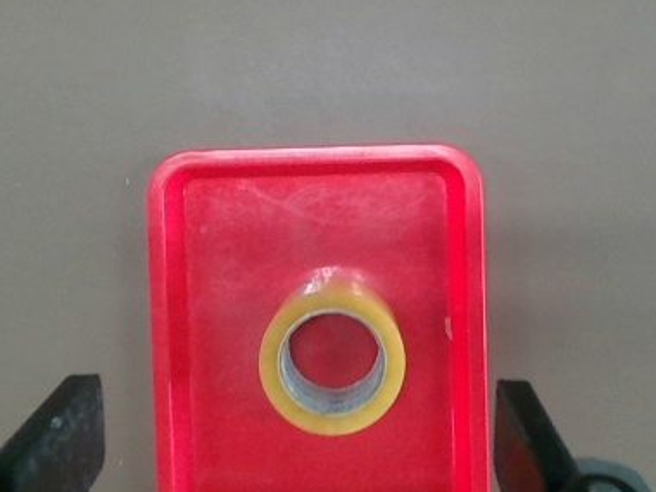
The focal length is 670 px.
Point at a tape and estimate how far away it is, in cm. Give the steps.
Position in the image: (323, 410)
Edges: (280, 413), (387, 306)
Span in the image = √((387 - 280)² + (413 - 306)²) = 151 px
True span ≈ 11.6 cm
Distance from the camera = focal length × true span / span in the image = 670 × 11.6 / 151 = 51.5 cm
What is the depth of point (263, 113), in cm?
55.8
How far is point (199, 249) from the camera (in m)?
0.56
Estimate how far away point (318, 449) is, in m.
0.56
